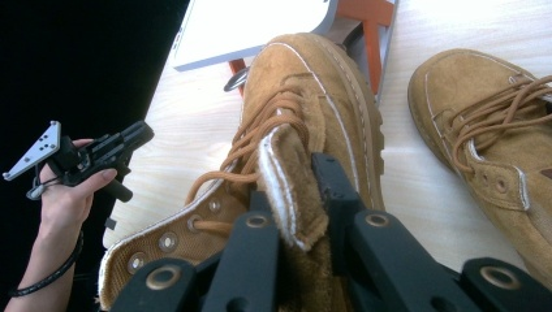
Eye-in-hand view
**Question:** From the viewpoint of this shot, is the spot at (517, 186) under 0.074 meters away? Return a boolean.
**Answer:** False

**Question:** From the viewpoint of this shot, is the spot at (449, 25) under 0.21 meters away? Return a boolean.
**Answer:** False

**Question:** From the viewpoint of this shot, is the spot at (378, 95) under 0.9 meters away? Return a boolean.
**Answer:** True

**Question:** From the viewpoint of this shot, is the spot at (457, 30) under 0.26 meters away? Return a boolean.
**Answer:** False

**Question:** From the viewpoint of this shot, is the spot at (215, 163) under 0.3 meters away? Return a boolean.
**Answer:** False

